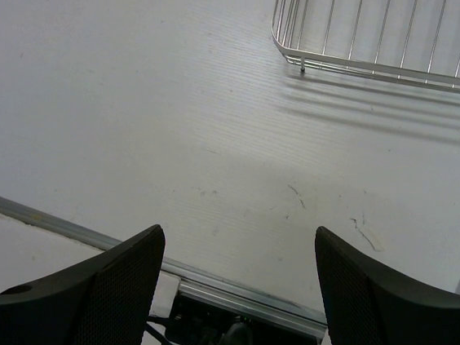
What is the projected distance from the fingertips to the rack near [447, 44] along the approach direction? 295 millimeters
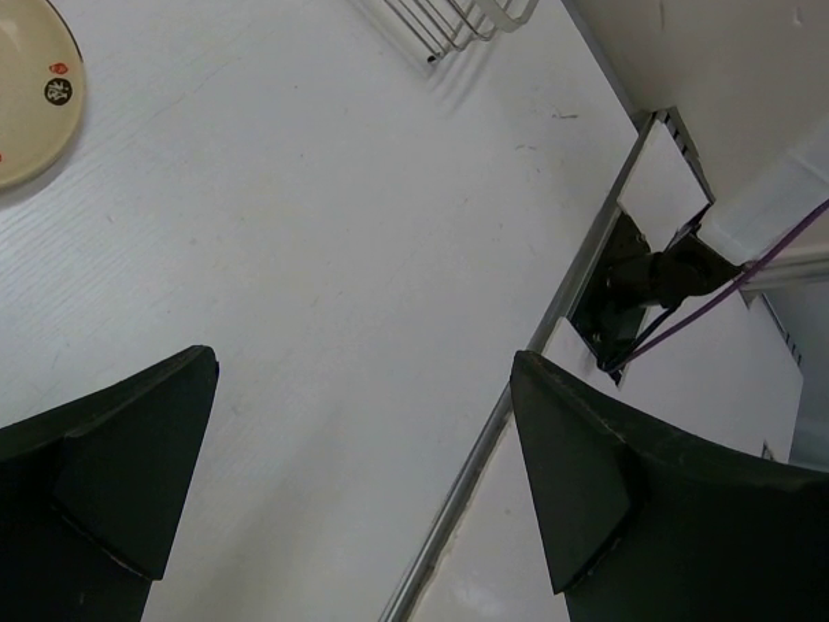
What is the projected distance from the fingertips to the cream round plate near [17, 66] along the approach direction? 232 millimeters
